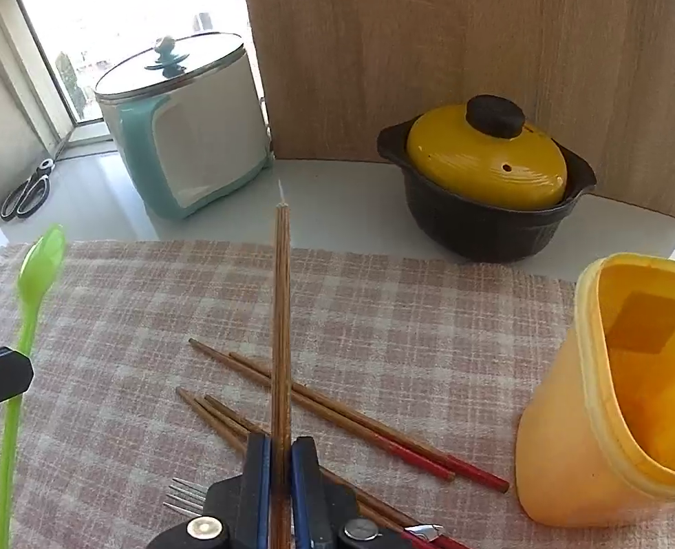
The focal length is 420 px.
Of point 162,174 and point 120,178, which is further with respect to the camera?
point 120,178

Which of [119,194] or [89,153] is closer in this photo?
[119,194]

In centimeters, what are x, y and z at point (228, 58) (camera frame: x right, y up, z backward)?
(-9.4, 20.9, -35.8)

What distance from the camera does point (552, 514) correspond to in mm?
194

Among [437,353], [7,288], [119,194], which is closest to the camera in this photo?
[437,353]

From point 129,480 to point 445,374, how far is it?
0.239 meters

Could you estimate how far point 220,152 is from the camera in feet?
1.335

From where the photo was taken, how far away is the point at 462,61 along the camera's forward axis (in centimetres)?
37.4

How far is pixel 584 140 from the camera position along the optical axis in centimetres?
39.6

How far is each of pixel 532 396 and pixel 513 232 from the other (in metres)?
0.126

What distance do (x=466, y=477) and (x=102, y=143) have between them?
0.663 meters

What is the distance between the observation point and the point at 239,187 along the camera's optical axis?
1.503ft

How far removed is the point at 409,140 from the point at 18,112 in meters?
0.596

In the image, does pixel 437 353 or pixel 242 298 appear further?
pixel 242 298

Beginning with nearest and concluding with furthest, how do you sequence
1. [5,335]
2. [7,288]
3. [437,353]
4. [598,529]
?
[598,529]
[437,353]
[5,335]
[7,288]

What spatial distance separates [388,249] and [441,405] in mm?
154

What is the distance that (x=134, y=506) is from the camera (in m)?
0.232

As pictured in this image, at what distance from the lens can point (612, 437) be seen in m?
0.123

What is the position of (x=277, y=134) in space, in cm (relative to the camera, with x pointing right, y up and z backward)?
(-6.4, 16.3, -47.0)

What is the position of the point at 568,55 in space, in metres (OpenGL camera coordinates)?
(0.237, 0.224, -0.338)

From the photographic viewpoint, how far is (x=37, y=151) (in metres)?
0.556

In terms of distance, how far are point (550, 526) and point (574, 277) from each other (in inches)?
8.76

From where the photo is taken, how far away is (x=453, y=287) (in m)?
0.345
